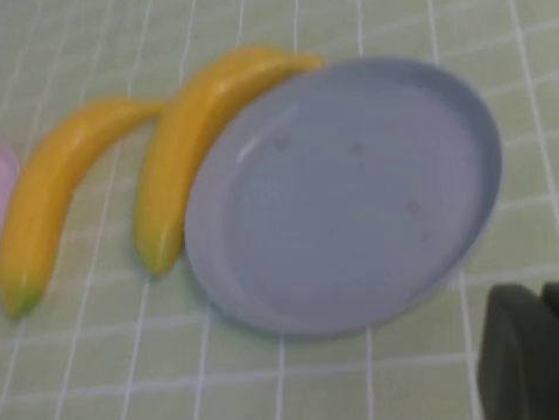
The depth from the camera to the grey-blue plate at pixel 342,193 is 409 mm.
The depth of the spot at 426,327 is 344 mm.
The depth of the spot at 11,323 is 458 mm.
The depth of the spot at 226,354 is 380 mm.
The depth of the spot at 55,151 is 497 mm.
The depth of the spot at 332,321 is 359 mm.
